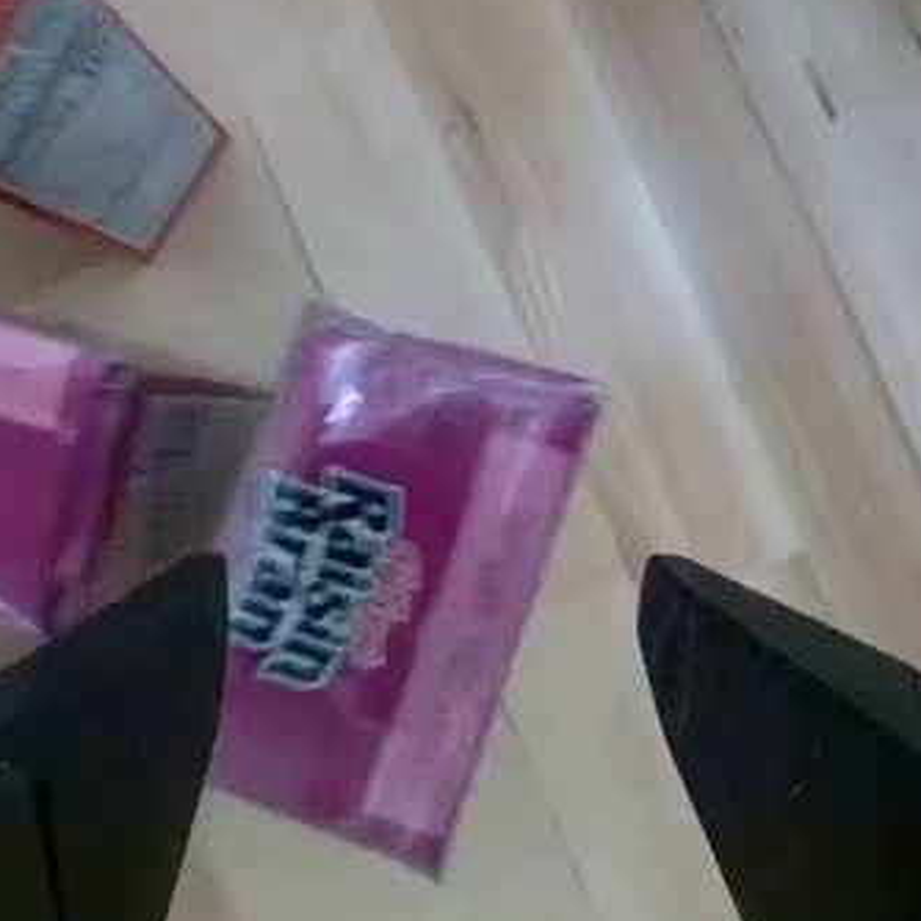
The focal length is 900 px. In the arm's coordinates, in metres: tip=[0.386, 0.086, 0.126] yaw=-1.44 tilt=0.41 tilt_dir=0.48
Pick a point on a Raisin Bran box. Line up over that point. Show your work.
Raisin Bran box: at (421, 438)
Going straight down, the gripper lands at: (439, 585)
Gap right in the picture ≈ -0.003 m
Gap up in the picture ≈ 0.018 m
Picture right, in the arm's axes = (cos(yaw), sin(yaw)) = (cos(-1.44), sin(-1.44)) = (0.130, -0.991)
Picture up, in the arm's axes = (-sin(yaw), cos(yaw)) = (0.991, 0.130)
Move = gap right · picture right + gap up · picture up = -0.003 · (0.130, -0.991) + 0.018 · (0.991, 0.130) = (0.017, 0.005) m
New position = tip + move = (0.386, 0.086) + (0.017, 0.005) = (0.403, 0.091) m
Length of the move = √(0.017² + 0.005²) = 0.018 m
Lined up before the move (within 0.02 m)? 0.018 < 0.02, so yes
